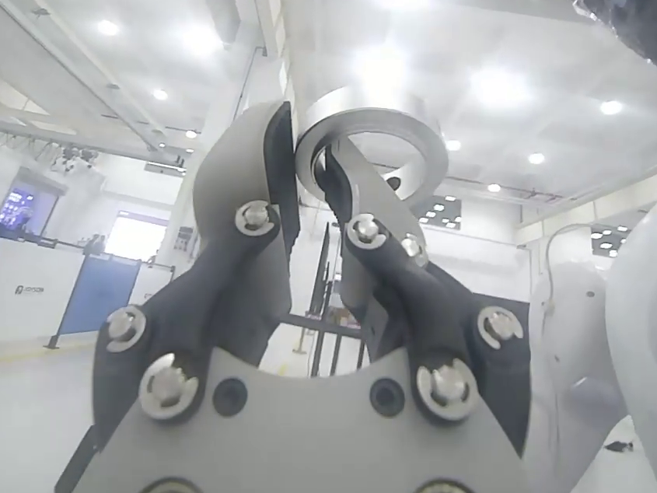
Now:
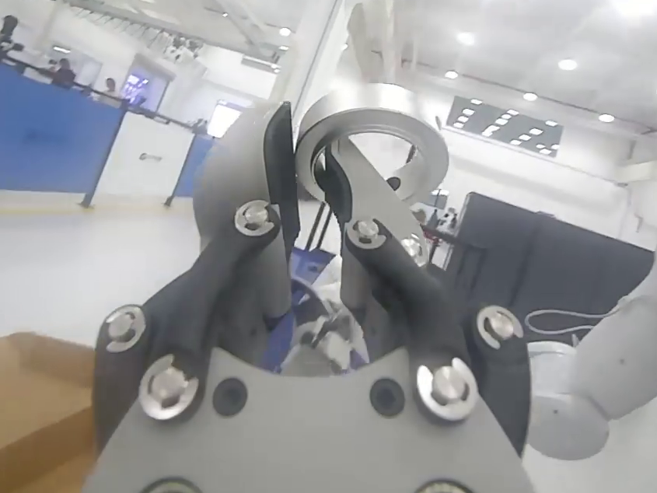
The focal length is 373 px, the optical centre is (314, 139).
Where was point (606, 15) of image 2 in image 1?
[475, 100]
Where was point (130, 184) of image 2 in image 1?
[4, 324]
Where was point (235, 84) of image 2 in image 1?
[137, 192]
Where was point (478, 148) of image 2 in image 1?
hidden
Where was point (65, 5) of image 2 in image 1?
out of view
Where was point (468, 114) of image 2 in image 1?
hidden
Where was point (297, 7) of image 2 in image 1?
[201, 110]
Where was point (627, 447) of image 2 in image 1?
out of view
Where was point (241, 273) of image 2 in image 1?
on the gripper
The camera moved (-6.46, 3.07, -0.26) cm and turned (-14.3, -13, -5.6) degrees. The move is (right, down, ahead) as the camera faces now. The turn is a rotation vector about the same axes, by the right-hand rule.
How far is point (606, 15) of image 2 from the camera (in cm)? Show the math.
Same point in image 1: (475, 100)
Lens distortion: too large to triangulate
Depth by eye ≈ 546.3 cm
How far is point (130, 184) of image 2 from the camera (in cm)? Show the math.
Same point in image 1: (4, 324)
Lens distortion: too large to triangulate
Depth by eye ≈ 401.7 cm
